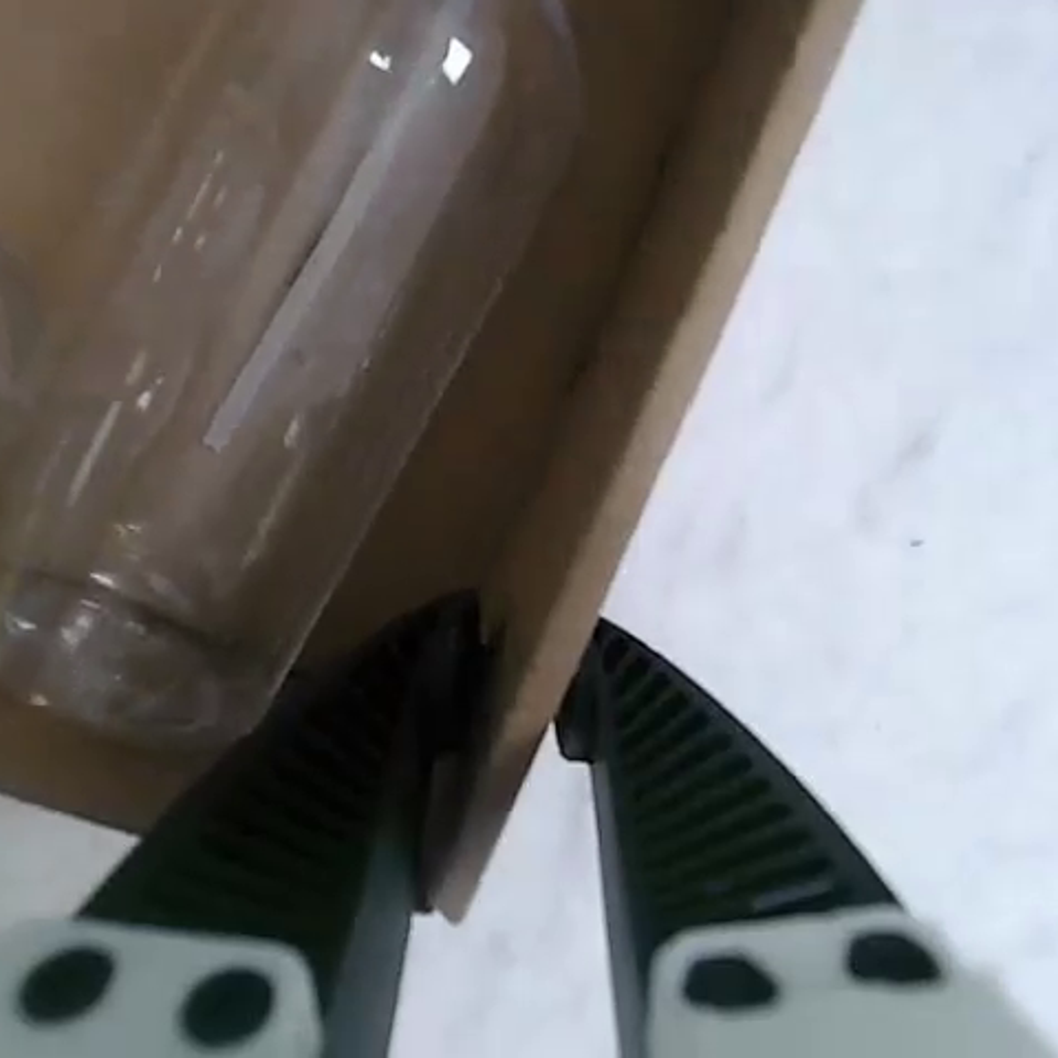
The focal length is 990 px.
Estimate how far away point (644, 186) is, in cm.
14.1
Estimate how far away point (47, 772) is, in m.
0.13
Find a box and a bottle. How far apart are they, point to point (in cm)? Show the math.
Box: at (545, 441), depth ~ 14.7 cm
Bottle: at (307, 236), depth ~ 13.2 cm
Difference in the image plane ~ 4.0 cm
Depth difference = 14.7 - 13.2 = 1.5 cm
Distance = sqrt(difference in the image plane**2 + depth difference**2) = sqrt(4.0**2 + 1.5**2) = 4.3 cm
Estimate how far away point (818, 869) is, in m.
0.09
